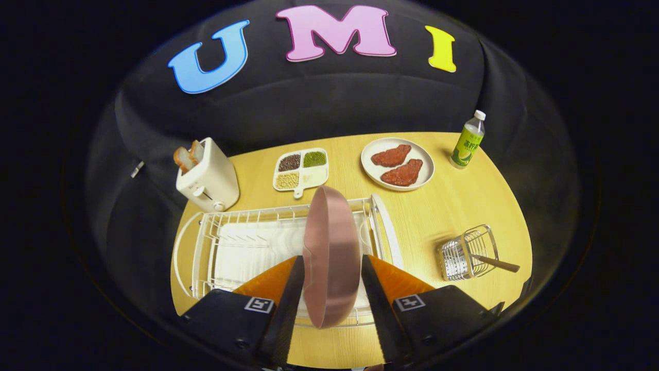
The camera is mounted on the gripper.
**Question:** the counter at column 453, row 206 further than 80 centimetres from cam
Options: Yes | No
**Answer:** No

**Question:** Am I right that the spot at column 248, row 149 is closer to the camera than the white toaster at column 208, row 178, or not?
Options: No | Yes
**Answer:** No

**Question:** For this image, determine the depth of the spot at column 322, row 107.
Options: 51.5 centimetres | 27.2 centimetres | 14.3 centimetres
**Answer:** 51.5 centimetres

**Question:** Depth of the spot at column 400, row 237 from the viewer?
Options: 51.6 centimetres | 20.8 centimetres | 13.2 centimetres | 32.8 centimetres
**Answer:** 32.8 centimetres

